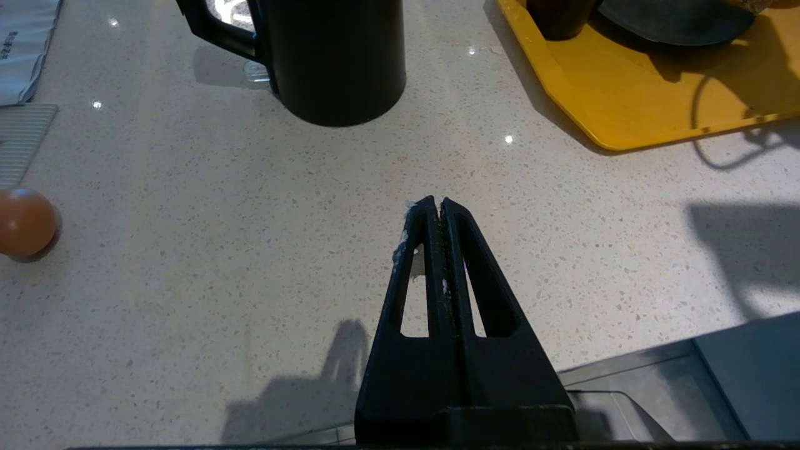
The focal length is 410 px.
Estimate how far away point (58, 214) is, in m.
0.342
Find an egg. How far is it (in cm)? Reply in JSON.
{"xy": [25, 222], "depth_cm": 30.5}
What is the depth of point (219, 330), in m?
0.299
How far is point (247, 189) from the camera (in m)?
0.356
